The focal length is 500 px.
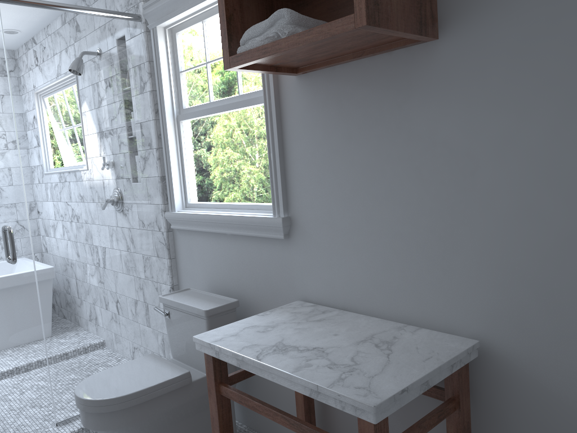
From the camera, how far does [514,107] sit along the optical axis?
141 cm

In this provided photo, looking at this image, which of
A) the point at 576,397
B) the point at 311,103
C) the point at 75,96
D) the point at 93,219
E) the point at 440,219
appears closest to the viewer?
the point at 576,397

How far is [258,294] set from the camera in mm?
2408

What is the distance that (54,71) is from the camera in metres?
6.50

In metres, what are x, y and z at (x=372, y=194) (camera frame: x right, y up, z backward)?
(0.31, 0.08, -1.82)

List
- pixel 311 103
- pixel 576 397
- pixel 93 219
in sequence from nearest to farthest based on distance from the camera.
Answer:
pixel 576 397, pixel 311 103, pixel 93 219

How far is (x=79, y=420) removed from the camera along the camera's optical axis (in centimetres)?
262

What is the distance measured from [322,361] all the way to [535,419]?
2.15 ft

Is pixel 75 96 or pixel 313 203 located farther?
pixel 75 96

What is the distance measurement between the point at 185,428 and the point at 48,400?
8.88ft

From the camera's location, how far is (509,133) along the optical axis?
1.43 m

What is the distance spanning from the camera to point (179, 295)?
260 cm

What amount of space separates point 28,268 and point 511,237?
18.4ft

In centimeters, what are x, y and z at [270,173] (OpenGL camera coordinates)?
(-8, 19, -219)

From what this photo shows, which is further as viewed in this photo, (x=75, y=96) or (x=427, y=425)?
(x=75, y=96)

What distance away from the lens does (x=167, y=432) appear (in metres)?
2.26

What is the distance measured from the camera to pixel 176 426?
2292 mm

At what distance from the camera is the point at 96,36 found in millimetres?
6439

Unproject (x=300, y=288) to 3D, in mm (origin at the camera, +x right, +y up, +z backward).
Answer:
(53, -313, -2178)

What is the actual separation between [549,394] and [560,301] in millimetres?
284

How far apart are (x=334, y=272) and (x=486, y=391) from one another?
0.70 metres

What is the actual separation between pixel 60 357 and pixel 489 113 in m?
4.91

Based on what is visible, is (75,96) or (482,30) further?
(75,96)
